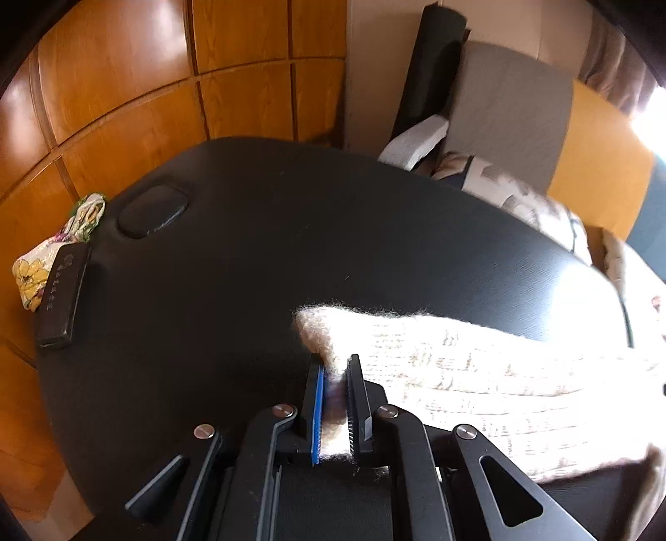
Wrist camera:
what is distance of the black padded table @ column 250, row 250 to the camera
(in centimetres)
21.9 cm

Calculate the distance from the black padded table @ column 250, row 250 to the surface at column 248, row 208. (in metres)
0.070 m

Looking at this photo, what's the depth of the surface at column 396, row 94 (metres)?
0.772 m

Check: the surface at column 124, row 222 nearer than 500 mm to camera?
yes

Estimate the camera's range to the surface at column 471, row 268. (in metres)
0.210 m

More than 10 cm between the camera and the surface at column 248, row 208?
yes

